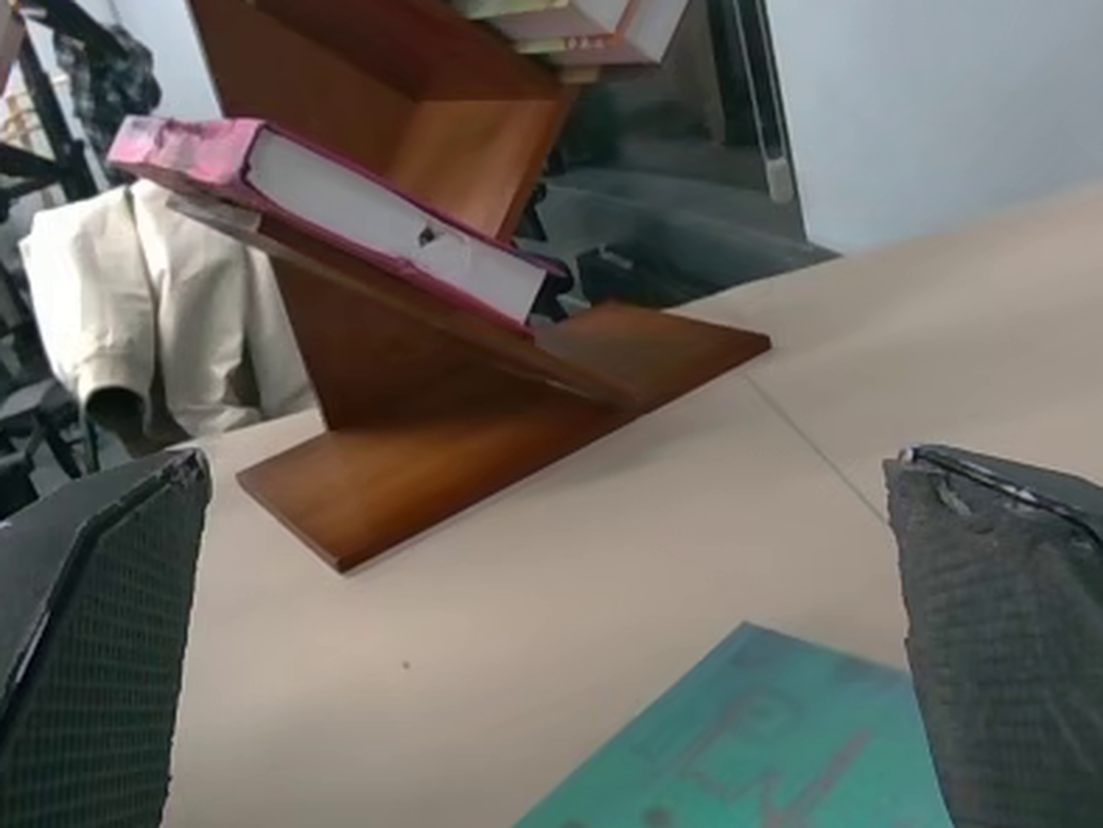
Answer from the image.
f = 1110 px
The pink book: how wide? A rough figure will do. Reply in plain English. To grasp the pink book, the gripper must open about 3 centimeters.
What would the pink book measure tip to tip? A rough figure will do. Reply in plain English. The span of the pink book along its longest direction is 22 centimeters.
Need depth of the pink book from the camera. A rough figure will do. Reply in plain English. The distance from the camera to the pink book is 45 centimeters.
